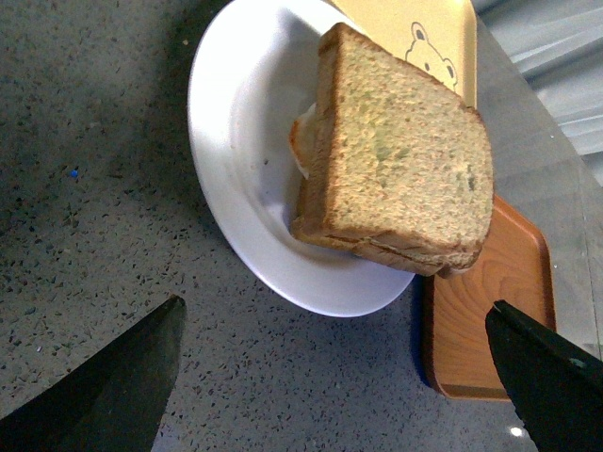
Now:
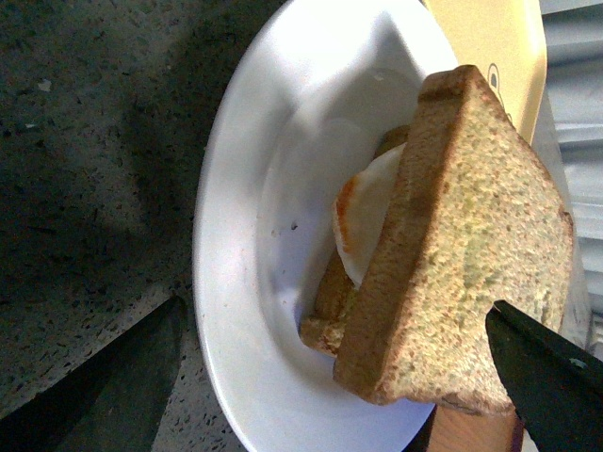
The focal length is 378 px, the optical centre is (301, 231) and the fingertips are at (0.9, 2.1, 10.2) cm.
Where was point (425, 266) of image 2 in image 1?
[339, 147]
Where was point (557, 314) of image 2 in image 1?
[486, 182]
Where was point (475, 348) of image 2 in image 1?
[402, 201]
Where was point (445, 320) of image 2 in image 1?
[367, 181]
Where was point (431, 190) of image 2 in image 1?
[331, 102]
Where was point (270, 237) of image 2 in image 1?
[250, 170]
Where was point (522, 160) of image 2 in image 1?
[405, 74]
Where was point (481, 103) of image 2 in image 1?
[356, 43]
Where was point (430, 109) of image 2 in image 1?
[324, 57]
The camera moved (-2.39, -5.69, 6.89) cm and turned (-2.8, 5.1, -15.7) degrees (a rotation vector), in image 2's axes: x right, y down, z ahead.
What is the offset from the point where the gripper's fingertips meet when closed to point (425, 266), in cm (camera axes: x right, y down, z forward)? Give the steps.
In image 1: (339, 147)
Lens distortion: small
Without the rotation = (339, 147) rotated by (2.8, -5.1, 15.7) degrees = (330, 137)
Parallax in y = 137 - 266 = -129 px
Pixels from centre = 137 - 231 = -94 px
Depth = (focal length × move down - pixels from centre × move ahead) / parallax = (378 × (-5.69) - (-94) × 6.89) / (-129) = (-2150.82 - (-647.66)) / (-129) = -1503.16 / (-129) = 11.7 cm
Right of the camera = (x - centre x) × depth / focal length = (425 - 301) × 11.7 / 378 = 3.8 cm
Down from the camera = (y - centre y) × depth / focal length = (266 - 231) × 11.7 / 378 = 1.1 cm
Offset = (right, down, depth) - fingertips = (3.8, 1.1, 11.7) - (0.9, 2.1, 10.2) = (2.9, -1.0, 1.5) cm
Is that point where the fingertips would close? no
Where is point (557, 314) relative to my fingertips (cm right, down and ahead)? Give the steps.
In image 1: (486, 182)
Lens distortion: small
Without the rotation = (486, 182) rotated by (2.8, -5.1, 15.7) degrees = (455, 211)
Parallax in y = 211 - 314 = -103 px
Pixels from centre = 211 - 231 = -20 px
Depth = (focal length × move down - pixels from centre × move ahead) / parallax = (378 × (-5.69) - (-20) × 6.89) / (-103) = (-2150.82 - (-137.8)) / (-103) = -2013.02 / (-103) = 19.5 cm
Right of the camera ≈ 13.4 cm
Down from the camera ≈ 4.4 cm
Offset = (right, down, depth) - fingertips = (13.4, 4.4, 19.5) - (0.9, 2.1, 10.2) = (12.5, 2.3, 9.3) cm
Is that point where the fingertips would close? no
